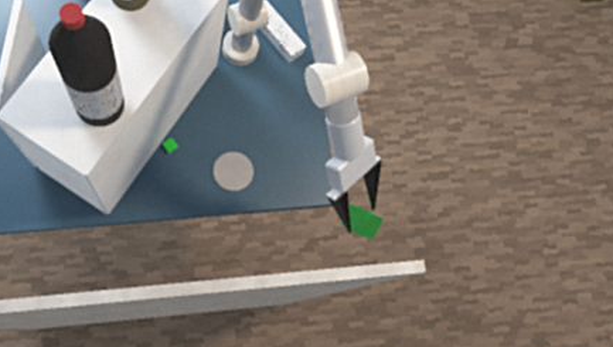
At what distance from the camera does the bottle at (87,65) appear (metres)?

Looks like 0.8 meters.

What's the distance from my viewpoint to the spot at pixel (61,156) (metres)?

Its depth is about 1.0 meters.

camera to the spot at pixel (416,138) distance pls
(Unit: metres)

Around 2.6 meters.

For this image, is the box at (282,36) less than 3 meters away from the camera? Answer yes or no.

yes

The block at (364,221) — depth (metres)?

I'd estimate 1.1 meters.

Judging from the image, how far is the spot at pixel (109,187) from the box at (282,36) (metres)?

0.6 meters

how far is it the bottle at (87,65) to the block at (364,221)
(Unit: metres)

My estimate is 0.6 meters.

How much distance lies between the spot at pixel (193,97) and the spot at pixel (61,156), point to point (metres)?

Best guess: 0.5 meters.

